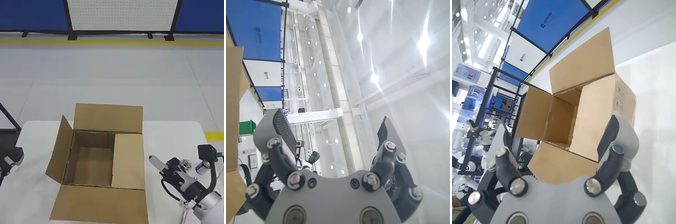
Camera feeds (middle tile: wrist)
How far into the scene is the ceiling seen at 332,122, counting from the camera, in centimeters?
666.8 cm
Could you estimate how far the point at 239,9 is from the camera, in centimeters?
142.6 cm
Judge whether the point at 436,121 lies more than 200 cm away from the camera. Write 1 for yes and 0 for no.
1
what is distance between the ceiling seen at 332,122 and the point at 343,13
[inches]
255.7 in
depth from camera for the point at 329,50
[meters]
6.140 m
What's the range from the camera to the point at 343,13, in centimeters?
550.5 cm
